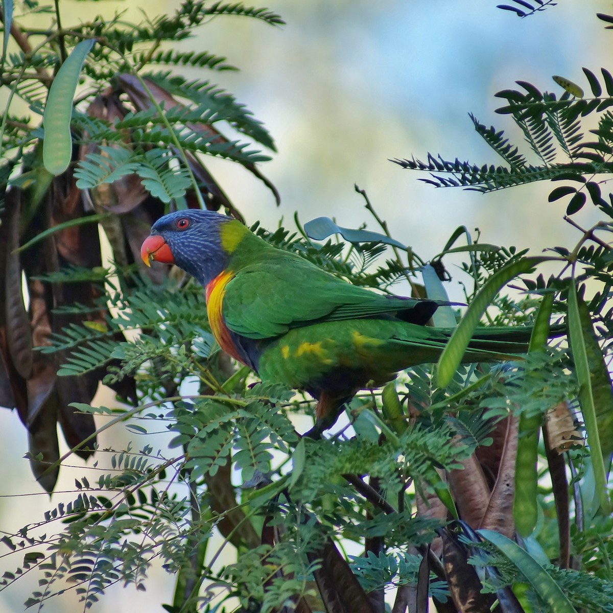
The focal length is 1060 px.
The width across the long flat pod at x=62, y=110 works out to 1.5 cm.
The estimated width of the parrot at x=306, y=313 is 7.5 cm.
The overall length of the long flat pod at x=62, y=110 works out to 7.3 cm.
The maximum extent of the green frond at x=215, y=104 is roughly 10.2 cm.
